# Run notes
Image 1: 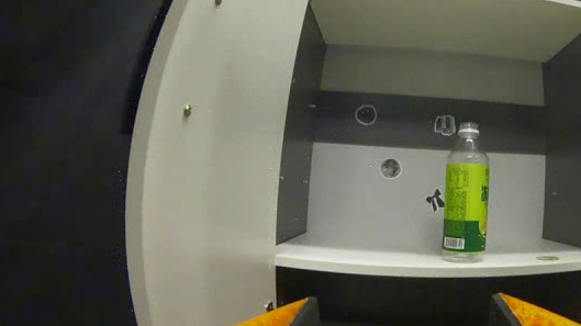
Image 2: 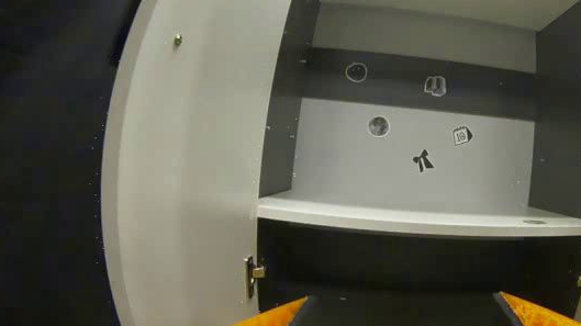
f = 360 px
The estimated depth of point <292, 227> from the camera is 674mm.
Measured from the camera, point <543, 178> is 535mm away.
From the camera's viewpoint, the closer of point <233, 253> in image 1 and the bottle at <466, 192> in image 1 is point <233, 253> in image 1.
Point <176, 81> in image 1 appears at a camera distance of 202mm.
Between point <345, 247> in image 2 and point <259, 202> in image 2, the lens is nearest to point <259, 202> in image 2.
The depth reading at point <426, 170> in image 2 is 637mm.
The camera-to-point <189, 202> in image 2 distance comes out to 250mm.
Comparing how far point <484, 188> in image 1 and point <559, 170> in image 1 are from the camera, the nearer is point <484, 188> in image 1.
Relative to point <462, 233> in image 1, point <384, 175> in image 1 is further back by 251mm.
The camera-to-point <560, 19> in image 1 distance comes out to 400mm.
